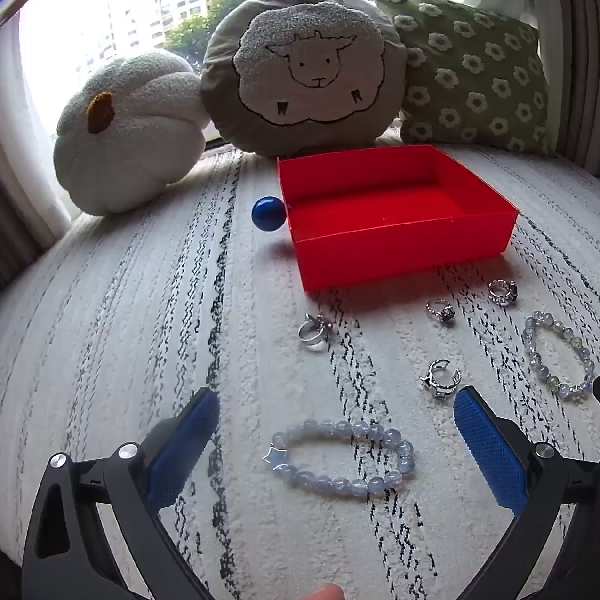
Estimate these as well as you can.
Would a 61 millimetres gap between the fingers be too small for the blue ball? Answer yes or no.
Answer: No.
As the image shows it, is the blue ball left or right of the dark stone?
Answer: Left.
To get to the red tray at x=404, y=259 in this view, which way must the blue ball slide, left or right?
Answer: Right.
